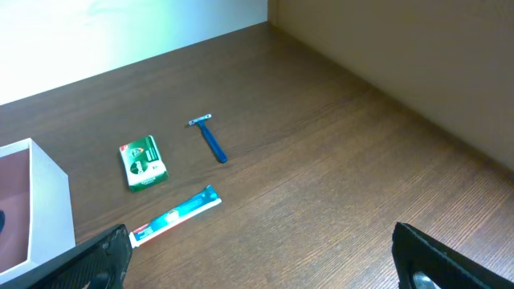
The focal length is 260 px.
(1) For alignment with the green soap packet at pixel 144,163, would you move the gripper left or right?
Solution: left
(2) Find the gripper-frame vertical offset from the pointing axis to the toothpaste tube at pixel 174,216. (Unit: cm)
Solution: 17.0 centimetres down
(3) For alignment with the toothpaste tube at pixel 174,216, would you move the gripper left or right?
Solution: left
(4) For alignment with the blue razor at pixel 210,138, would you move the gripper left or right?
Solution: left
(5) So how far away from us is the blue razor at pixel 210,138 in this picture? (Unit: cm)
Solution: roughly 47.1 centimetres
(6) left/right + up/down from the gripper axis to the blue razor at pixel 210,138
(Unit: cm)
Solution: 8.2 centimetres to the left, 11.6 centimetres down
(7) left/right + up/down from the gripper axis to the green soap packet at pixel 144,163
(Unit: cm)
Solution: 17.6 centimetres to the left, 12.6 centimetres down
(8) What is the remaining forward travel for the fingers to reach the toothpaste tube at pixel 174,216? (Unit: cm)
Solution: roughly 21.3 centimetres
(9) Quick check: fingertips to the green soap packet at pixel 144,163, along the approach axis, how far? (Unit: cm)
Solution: roughly 28.6 centimetres
